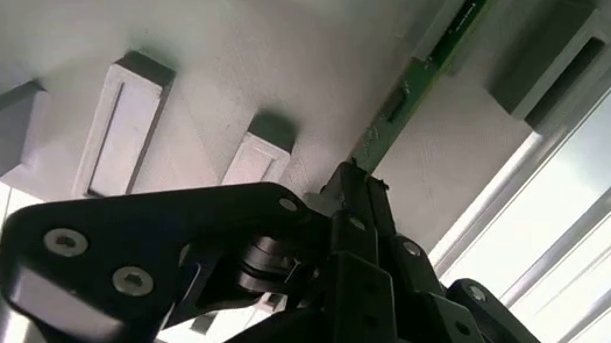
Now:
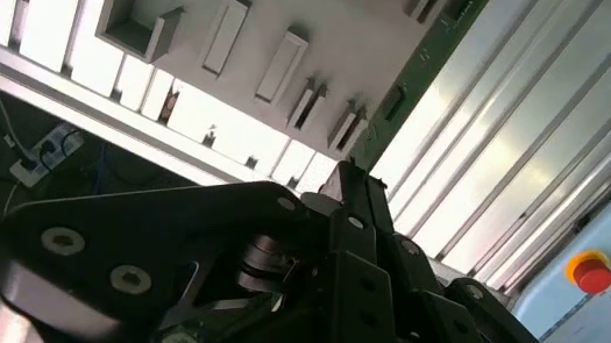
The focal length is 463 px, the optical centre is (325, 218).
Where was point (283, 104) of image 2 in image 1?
hidden
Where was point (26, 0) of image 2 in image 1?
out of view
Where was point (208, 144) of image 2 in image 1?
hidden
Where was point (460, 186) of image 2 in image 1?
out of view
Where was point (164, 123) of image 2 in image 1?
hidden
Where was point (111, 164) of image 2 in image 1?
hidden
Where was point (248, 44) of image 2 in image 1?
[176, 149]
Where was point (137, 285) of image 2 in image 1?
on the gripper
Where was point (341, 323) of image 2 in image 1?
on the gripper
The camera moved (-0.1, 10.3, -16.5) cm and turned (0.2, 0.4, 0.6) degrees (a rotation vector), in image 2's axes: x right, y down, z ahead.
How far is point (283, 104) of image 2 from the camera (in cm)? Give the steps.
Match in image 1: hidden, so can't triangulate
Estimated depth ≈ 35.9 cm
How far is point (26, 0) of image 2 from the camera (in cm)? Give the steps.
Match in image 1: out of view, so can't triangulate
Estimated depth ≈ 33.5 cm
